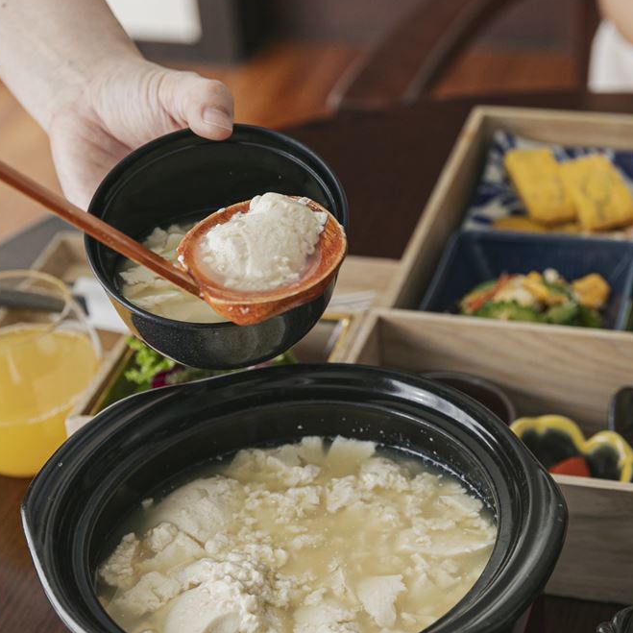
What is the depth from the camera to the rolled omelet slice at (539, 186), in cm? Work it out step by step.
Opposite edges: (524, 147), (557, 226)
Physical span parallel to the image plane ≈ 5.6 cm
Span in the image = √((557 − 524)² + (226 − 147)²) = 86 px
Focal length ≈ 1420 px
Depth = focal length × physical span ÷ span in the image = 1420 × 5.6 ÷ 86 = 92.5 cm
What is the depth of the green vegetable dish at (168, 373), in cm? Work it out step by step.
Opposite edges: (128, 346), (294, 359)
Physical span parallel to the image plane ≈ 8.5 cm
Span in the image = √((294 − 128)² + (359 − 346)²) = 167 px
Depth = focal length × physical span ÷ span in the image = 1420 × 8.5 ÷ 167 = 72.3 cm
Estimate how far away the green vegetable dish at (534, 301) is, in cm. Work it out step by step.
Opposite edges: (463, 296), (605, 309)
Physical span parallel to the image plane ≈ 8.3 cm
Span in the image = √((605 − 463)² + (309 − 296)²) = 143 px
Depth = focal length × physical span ÷ span in the image = 1420 × 8.3 ÷ 143 = 82.4 cm
